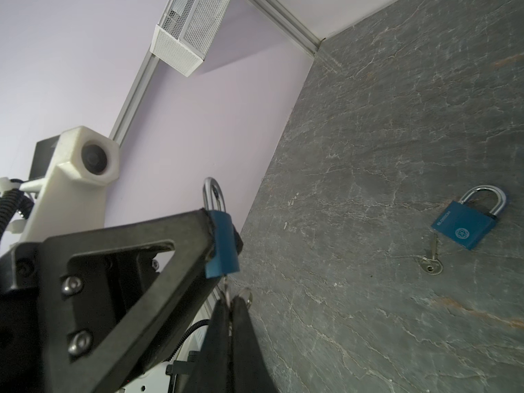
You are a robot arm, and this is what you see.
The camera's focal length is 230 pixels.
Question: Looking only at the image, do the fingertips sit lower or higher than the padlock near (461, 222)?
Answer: lower

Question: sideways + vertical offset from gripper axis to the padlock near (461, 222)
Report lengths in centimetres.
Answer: 24.1 to the right; 5.6 down

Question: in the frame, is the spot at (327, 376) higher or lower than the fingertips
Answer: lower

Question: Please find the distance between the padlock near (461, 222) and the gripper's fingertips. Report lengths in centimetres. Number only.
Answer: 27.9

